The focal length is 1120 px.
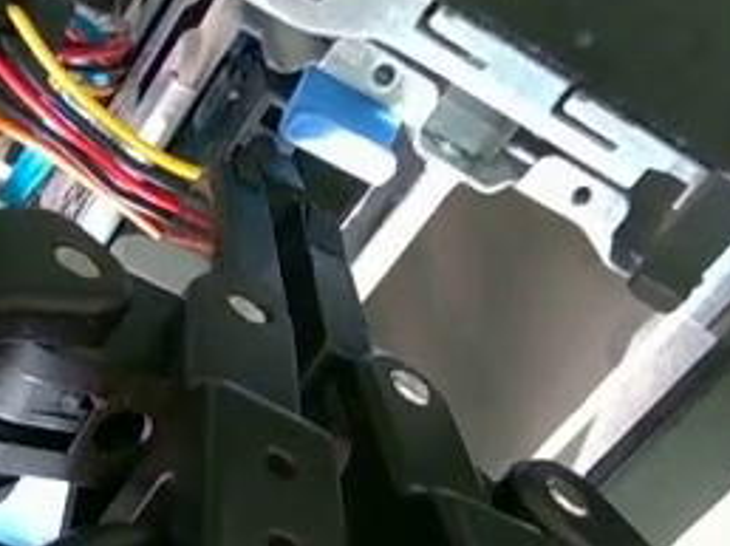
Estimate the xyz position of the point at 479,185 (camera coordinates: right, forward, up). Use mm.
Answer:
(16, 168, 13)

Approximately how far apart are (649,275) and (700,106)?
27 mm

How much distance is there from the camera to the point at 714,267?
17.0 cm

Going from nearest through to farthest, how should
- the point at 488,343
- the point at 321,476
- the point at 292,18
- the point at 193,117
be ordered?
1. the point at 321,476
2. the point at 292,18
3. the point at 193,117
4. the point at 488,343

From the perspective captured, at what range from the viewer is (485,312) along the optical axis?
0.855 ft

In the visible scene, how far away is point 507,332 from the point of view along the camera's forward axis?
24.6cm

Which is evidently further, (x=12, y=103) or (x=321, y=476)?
(x=12, y=103)

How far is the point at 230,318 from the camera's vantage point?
0.121 metres

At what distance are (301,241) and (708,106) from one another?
0.175 feet

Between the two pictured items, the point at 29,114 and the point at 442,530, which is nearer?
the point at 442,530

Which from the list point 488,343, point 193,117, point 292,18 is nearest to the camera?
point 292,18

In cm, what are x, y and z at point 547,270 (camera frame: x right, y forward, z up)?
(3.7, 24.0, 0.0)

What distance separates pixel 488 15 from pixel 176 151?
5.4cm

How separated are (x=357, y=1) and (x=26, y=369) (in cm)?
6.3

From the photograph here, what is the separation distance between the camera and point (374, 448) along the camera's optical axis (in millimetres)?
115

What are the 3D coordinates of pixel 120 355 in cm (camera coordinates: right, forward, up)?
(-2.5, 11.1, -0.8)

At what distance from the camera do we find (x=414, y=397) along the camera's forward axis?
127mm

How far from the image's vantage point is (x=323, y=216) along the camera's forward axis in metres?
0.157

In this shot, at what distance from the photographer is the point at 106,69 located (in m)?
0.209

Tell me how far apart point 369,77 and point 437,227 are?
0.494ft

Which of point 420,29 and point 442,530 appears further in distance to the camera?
point 420,29

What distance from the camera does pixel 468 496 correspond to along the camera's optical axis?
0.113 meters
